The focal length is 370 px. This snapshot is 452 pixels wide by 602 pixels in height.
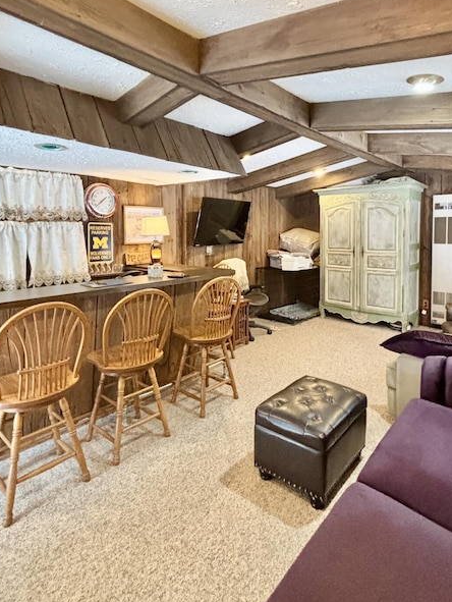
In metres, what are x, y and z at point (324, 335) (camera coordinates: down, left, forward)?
(0.43, -1.34, 5.07)

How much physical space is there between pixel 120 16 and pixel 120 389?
208 centimetres

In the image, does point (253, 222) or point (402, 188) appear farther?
point (253, 222)

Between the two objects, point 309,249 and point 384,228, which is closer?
point 384,228

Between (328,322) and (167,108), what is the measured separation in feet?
14.1

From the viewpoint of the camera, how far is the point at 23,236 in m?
3.25

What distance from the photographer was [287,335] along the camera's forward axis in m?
5.15

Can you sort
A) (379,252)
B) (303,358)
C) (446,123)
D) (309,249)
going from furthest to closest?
(309,249)
(379,252)
(303,358)
(446,123)

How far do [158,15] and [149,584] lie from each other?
94.4 inches

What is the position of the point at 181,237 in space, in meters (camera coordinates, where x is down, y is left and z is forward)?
(-0.83, 0.55, 4.65)

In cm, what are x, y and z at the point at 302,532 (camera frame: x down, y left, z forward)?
(111, -38, 198)

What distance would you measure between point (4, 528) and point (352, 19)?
281 cm

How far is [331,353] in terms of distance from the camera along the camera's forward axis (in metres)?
4.36

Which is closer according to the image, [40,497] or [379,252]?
[40,497]

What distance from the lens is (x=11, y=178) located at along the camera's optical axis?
3115 millimetres

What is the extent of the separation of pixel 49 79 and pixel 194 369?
2726 millimetres

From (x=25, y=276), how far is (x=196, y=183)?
2293mm

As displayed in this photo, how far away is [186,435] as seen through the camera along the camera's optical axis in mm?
2849

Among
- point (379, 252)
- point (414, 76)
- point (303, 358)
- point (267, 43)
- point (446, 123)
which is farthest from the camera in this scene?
point (379, 252)

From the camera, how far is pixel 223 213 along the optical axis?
4.85 m

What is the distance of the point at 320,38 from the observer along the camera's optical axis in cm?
131

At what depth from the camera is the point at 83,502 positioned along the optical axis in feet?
7.39

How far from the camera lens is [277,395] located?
241 centimetres
